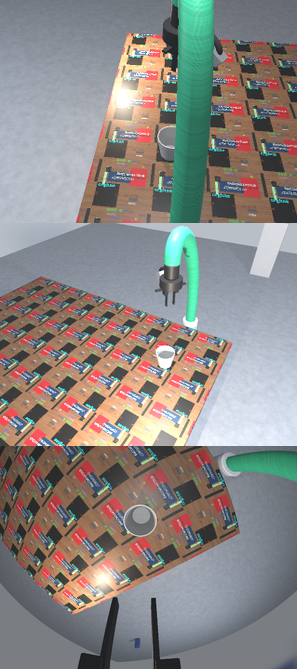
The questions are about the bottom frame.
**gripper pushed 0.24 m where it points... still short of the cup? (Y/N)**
Y

